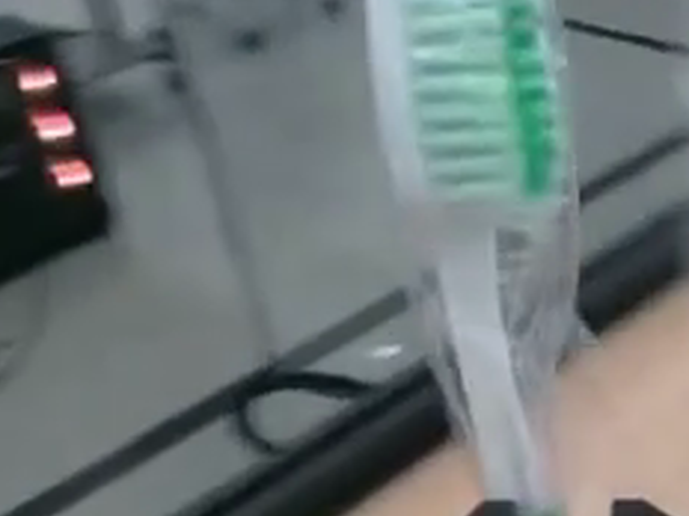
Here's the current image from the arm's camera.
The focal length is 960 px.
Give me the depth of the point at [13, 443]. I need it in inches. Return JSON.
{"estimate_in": 68.4}

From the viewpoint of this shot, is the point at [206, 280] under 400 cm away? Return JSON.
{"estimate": true}

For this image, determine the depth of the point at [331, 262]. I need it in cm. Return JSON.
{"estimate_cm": 206.7}

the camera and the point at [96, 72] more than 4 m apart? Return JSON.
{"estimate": false}

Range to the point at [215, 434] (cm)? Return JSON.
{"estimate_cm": 164.0}

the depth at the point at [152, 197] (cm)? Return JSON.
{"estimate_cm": 250.2}

